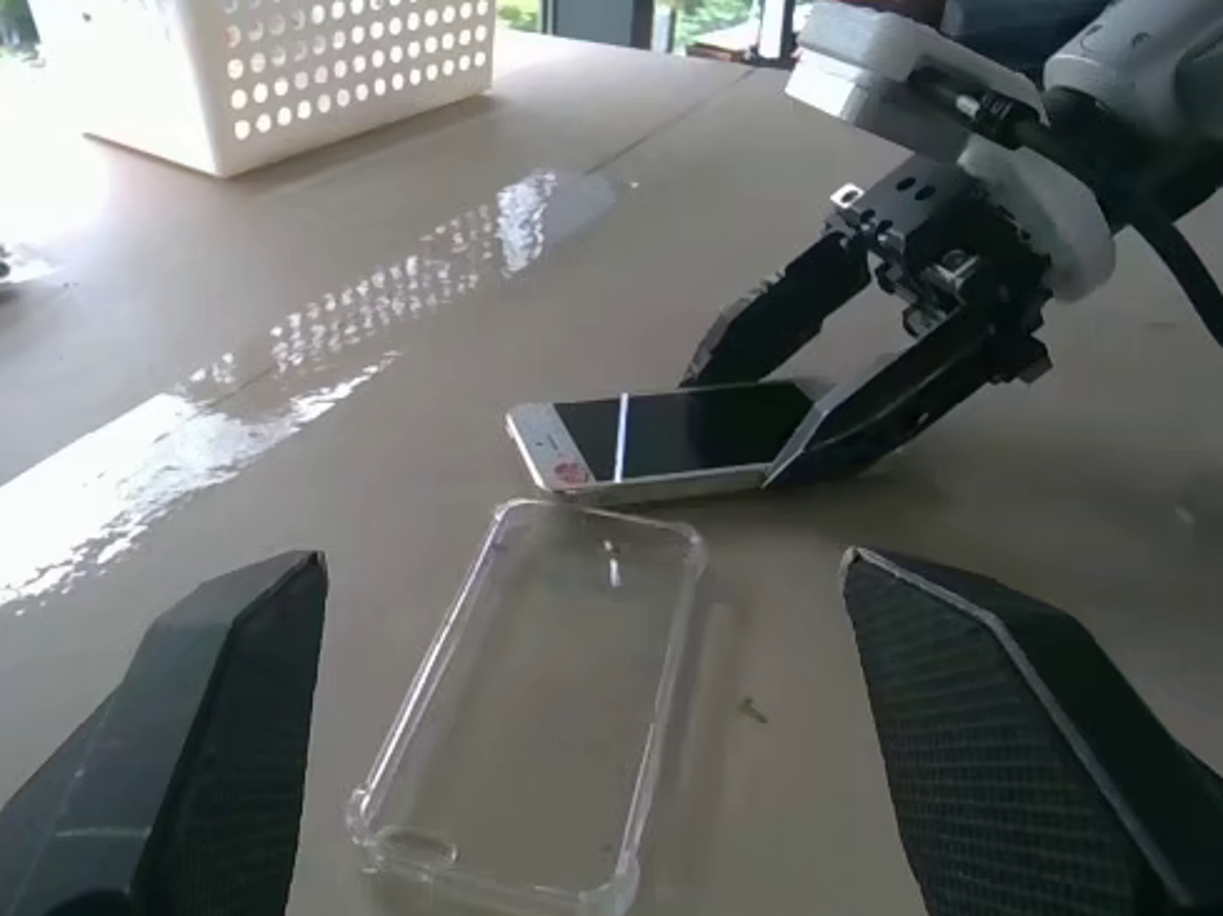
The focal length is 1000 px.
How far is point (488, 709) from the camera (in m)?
0.23
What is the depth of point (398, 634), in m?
0.25
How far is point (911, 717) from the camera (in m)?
0.09
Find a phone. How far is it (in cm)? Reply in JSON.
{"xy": [621, 449], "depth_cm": 29.8}
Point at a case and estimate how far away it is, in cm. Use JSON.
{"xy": [503, 799], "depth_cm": 21.3}
